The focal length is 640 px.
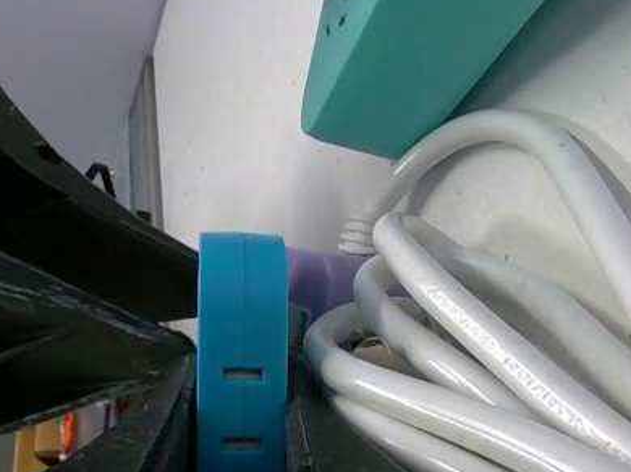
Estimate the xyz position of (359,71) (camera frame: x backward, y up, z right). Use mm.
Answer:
(-155, 39, 10)

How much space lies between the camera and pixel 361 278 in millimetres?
148

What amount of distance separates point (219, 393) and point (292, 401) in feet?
0.047

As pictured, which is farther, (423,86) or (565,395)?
(423,86)

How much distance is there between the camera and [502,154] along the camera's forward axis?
0.152 meters

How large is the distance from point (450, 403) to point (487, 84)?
90mm

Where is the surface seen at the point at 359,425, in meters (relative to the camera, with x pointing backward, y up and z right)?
(-0.115, -0.035, 0.008)

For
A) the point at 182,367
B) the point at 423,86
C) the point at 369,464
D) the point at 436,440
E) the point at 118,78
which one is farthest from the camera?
the point at 118,78

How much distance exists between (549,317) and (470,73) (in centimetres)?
6.4

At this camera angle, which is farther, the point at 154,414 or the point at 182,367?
the point at 182,367

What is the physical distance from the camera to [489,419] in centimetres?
9.5

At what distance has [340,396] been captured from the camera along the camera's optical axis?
12.1 centimetres

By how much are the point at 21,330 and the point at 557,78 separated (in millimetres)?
145

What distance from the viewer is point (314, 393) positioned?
0.120 m

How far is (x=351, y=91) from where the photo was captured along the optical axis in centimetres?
16.0

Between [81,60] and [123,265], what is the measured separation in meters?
0.592

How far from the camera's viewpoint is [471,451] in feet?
0.328

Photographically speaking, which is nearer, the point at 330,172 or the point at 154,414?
the point at 154,414

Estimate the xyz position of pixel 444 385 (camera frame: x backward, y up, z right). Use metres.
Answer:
(-0.113, -0.027, 0.023)

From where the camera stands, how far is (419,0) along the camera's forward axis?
5.42 inches

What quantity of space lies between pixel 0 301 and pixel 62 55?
0.618 metres

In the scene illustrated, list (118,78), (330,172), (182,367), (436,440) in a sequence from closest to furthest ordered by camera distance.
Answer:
1. (436,440)
2. (182,367)
3. (330,172)
4. (118,78)

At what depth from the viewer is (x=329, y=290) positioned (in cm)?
16.3
